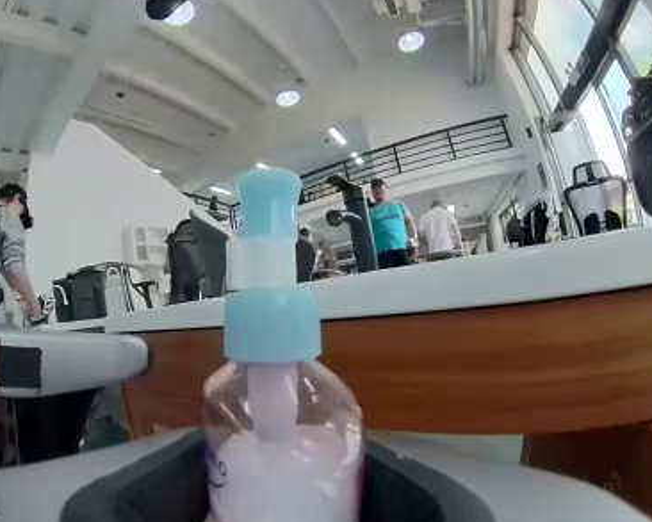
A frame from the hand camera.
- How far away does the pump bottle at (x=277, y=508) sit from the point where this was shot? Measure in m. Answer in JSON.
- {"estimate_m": 0.06}
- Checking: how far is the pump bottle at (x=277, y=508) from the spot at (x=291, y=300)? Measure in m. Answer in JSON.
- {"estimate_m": 0.06}
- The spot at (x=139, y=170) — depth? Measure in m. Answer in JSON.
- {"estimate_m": 3.79}
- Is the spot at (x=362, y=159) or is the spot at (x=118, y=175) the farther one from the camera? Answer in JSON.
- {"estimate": "spot at (x=362, y=159)"}
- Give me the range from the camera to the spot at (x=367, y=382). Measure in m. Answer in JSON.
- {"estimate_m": 0.15}
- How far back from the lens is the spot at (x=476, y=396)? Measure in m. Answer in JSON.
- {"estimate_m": 0.13}
